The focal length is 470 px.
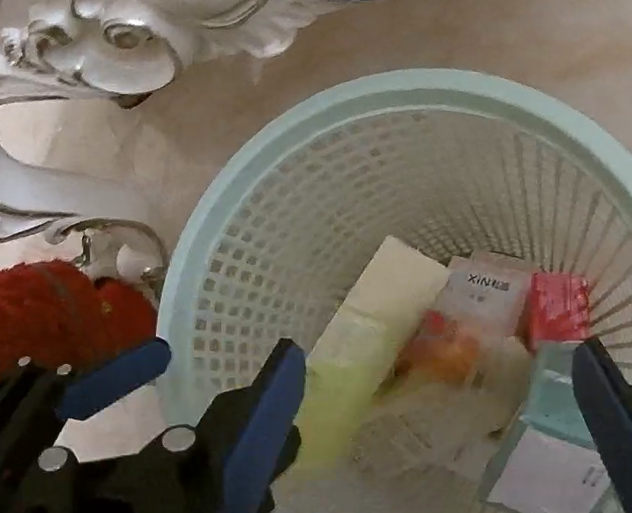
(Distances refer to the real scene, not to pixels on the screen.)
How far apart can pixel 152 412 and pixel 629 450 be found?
0.584 metres

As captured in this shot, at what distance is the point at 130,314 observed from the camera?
516 mm

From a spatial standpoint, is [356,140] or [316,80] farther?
[316,80]

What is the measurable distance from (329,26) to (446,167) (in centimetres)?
38.5

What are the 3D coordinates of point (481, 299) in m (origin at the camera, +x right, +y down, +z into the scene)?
(0.109, 0.030, 0.296)

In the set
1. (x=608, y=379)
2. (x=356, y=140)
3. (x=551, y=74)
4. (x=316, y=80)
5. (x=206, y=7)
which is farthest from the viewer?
(x=316, y=80)

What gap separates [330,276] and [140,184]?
469 millimetres

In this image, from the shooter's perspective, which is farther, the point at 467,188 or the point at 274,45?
the point at 467,188

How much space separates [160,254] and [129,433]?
256mm

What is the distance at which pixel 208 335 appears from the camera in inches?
10.07

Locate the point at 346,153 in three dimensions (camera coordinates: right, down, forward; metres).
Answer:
(0.015, -0.055, 0.245)

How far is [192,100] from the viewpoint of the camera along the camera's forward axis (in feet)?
2.157

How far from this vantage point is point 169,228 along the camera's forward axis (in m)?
0.616

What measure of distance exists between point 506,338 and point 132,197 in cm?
39.9

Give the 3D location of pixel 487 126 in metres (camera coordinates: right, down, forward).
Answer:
(0.076, -0.059, 0.193)

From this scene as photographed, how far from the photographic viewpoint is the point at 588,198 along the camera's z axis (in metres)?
0.171

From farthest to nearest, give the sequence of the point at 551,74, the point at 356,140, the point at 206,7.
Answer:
the point at 551,74, the point at 356,140, the point at 206,7

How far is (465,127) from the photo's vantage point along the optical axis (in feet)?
0.667

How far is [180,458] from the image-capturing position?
0.078 meters

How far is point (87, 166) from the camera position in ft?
2.604

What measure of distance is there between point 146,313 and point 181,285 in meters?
0.334

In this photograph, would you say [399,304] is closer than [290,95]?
Yes

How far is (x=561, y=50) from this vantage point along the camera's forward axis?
0.384m
